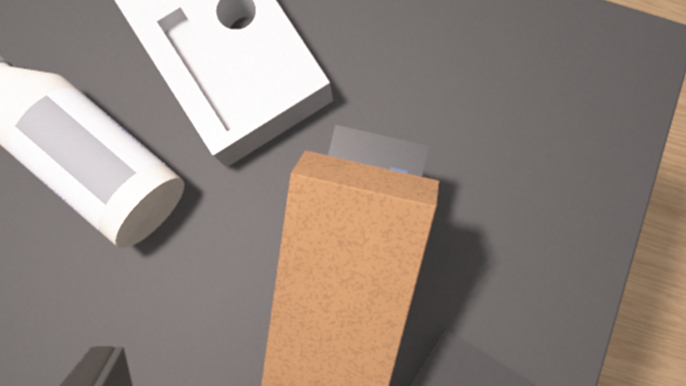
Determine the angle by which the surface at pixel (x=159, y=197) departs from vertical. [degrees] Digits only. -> 0
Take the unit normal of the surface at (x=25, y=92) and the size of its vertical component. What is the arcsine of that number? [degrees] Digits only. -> 72
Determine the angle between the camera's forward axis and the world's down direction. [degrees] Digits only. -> 10
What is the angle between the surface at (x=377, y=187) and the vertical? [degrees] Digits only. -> 35
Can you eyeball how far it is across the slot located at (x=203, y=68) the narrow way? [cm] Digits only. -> 2
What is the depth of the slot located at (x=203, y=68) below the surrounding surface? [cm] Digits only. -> 2
